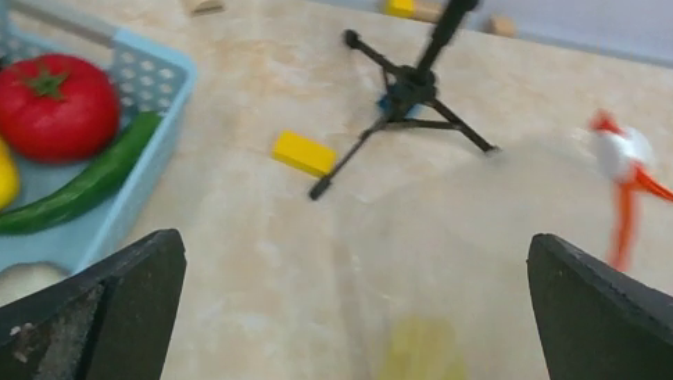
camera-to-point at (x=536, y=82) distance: 65.1 centimeters
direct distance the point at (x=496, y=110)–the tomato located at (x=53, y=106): 41.1 centimeters
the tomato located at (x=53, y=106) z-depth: 40.0 centimeters
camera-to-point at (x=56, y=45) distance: 44.2 centimeters
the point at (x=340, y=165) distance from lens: 49.5 centimeters
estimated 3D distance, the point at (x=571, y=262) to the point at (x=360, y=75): 48.1 centimeters
